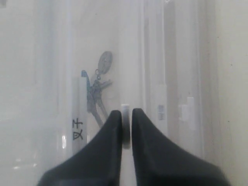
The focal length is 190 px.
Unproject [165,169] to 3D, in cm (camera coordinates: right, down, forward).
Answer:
(1.2, 2.5, 5.6)

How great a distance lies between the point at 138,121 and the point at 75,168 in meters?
0.043

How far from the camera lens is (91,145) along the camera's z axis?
77mm

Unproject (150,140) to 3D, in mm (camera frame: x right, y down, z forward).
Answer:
(11, 23, 77)

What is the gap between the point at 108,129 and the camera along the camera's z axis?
9.2 cm

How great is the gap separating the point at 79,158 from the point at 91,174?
1.5cm

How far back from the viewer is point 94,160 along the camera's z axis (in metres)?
0.064

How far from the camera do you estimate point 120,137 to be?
0.313ft

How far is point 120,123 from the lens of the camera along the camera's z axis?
10.2cm

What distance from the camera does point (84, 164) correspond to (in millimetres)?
61

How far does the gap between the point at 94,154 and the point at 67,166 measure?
11 millimetres

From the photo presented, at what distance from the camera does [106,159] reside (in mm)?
65

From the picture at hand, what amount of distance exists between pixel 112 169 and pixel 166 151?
2.3 cm

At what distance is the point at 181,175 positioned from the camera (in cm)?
5.1

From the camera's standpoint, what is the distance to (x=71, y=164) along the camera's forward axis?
0.204 feet

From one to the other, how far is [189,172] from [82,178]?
0.094 feet

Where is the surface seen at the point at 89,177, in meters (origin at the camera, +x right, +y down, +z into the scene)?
(-0.009, 0.025, 0.051)
